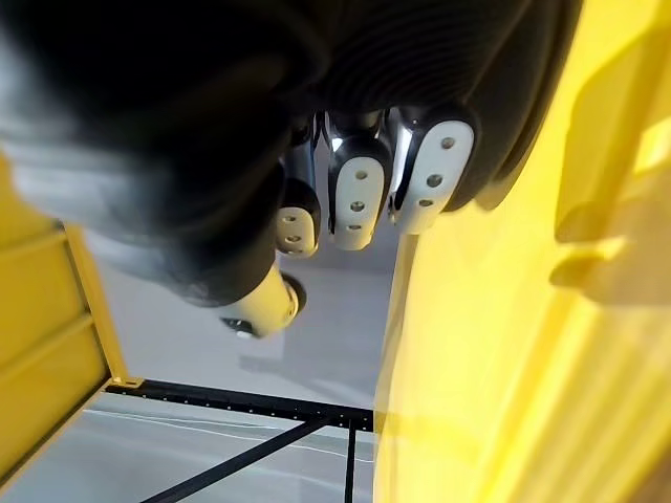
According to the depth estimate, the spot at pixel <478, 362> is 126 mm from the camera.
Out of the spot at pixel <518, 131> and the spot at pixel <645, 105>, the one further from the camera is the spot at pixel <518, 131>.
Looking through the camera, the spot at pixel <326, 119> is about 88 mm away.
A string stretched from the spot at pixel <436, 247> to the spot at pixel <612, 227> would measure 112 mm.
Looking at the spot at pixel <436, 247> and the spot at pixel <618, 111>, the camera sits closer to the spot at pixel <618, 111>.
